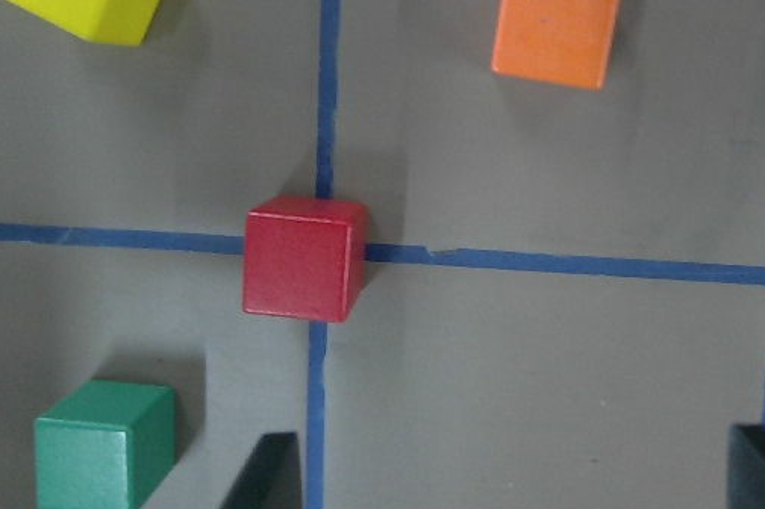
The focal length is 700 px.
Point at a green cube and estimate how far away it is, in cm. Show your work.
Position in the image: (106, 440)
Endpoints: (37, 449), (173, 449)
Size in the image = 173 - 37 = 136 px
Actual size ≈ 6.5 cm
Distance = focal length × actual size / size in the image = 700 × 6.5 / 136 = 33.5 cm
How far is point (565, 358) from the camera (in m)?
0.377
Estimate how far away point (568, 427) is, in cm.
38.2
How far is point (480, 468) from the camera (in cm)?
38.7
